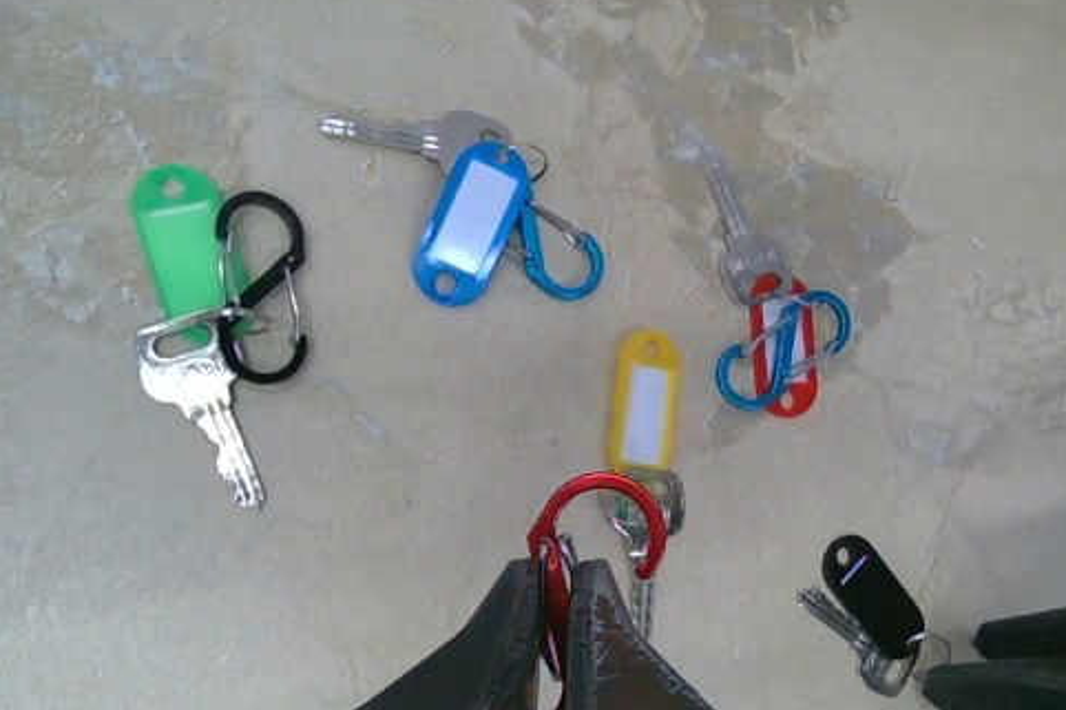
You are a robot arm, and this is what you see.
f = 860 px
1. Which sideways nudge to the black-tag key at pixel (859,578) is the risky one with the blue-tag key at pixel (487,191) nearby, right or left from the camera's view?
left
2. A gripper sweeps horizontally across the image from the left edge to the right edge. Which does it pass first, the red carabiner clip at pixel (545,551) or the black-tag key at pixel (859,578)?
the red carabiner clip
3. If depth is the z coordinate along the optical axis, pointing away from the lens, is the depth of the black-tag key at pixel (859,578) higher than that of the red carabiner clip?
yes
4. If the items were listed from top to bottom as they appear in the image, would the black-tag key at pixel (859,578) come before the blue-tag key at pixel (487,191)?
no
